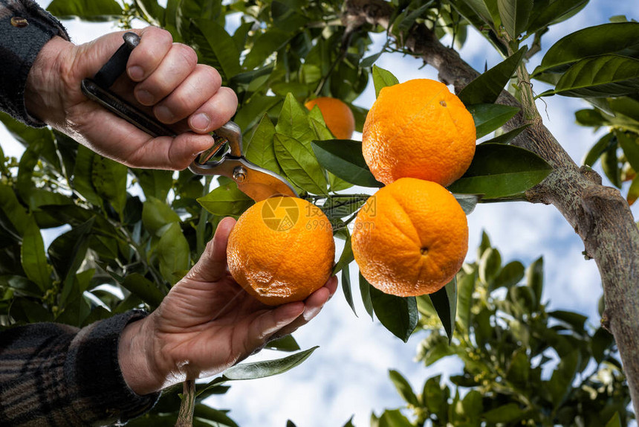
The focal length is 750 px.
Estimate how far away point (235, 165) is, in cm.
58.2
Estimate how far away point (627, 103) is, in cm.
80.1
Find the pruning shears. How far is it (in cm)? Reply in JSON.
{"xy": [206, 160], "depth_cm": 60.4}
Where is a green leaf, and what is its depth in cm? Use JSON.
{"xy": [501, 172], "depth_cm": 50.7}
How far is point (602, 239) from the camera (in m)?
0.499
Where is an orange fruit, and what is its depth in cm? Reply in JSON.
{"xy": [410, 237], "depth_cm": 48.1}
